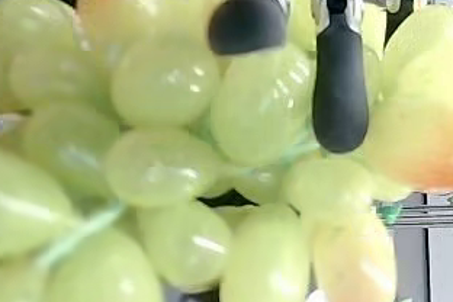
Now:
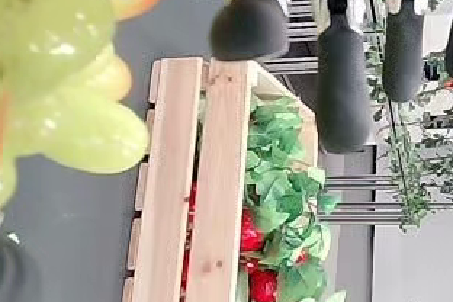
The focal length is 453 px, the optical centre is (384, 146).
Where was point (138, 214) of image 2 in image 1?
hidden
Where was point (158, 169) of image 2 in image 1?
hidden
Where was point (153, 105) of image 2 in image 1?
hidden
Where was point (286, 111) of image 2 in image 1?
hidden
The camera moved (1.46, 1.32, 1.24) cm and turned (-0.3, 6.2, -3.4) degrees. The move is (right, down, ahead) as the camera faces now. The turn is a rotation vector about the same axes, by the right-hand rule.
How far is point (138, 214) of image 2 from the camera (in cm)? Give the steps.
Same point in image 1: hidden, so can't triangulate
Estimated depth: about 52.7 cm
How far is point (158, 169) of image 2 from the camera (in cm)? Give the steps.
Same point in image 1: hidden, so can't triangulate
Estimated depth: about 54.1 cm
